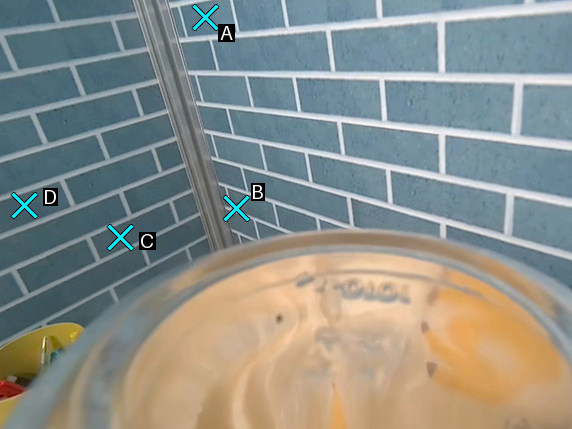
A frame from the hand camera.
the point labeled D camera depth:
22.6 in
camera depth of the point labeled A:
23.3 in
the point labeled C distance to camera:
25.7 in
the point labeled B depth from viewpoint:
28.9 in
